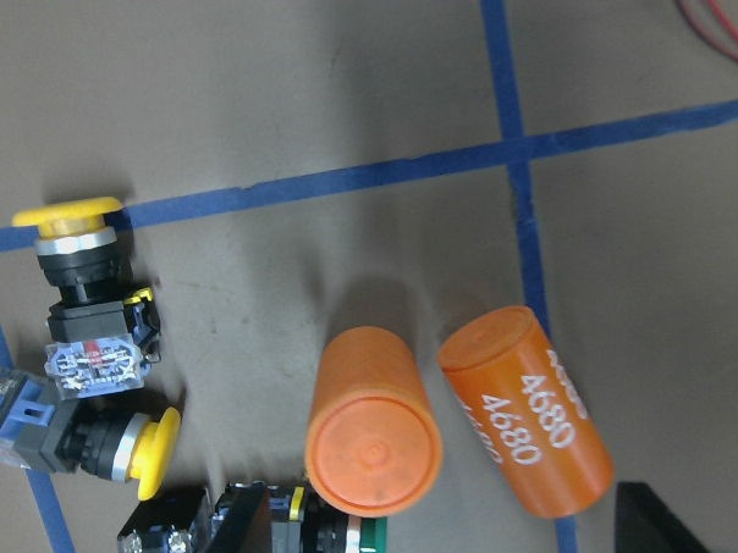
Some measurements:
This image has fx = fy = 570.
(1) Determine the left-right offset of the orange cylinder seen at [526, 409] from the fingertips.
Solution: right 3.9 centimeters
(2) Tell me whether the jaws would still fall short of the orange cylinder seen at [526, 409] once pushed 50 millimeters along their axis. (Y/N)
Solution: Y
